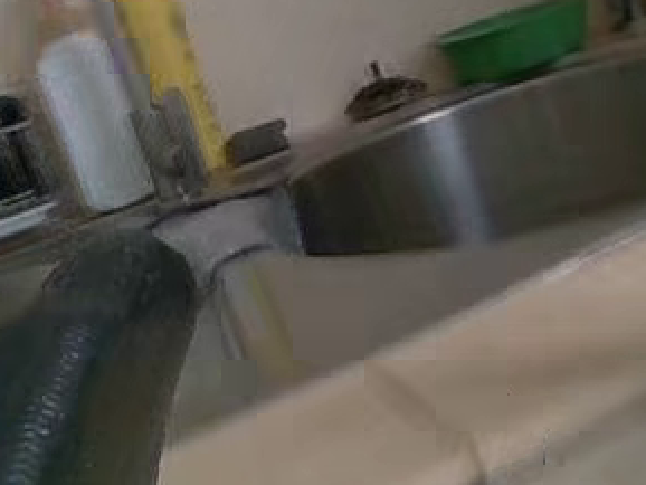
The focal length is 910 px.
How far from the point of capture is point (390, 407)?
246mm

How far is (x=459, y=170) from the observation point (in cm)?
71.0

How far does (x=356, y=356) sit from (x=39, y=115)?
493 millimetres

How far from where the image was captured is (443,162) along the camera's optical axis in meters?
0.71

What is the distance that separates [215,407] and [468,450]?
9.7 cm

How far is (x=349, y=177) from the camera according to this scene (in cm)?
67.8

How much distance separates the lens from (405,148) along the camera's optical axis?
706 mm

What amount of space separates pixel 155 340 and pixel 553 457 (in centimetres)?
14.9

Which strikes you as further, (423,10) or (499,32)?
(423,10)

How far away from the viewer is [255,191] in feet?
2.02

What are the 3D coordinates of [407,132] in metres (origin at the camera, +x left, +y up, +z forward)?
(-0.066, 0.086, 0.709)

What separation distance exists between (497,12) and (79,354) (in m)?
0.82

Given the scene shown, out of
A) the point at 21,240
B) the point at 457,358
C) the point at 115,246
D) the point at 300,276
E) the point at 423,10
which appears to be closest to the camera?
the point at 115,246

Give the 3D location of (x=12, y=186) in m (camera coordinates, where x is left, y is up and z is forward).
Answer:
(0.227, 0.041, 0.674)

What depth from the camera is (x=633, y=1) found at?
792 millimetres

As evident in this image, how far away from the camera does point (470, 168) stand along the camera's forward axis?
2.336ft

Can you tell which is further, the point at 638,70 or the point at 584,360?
the point at 638,70
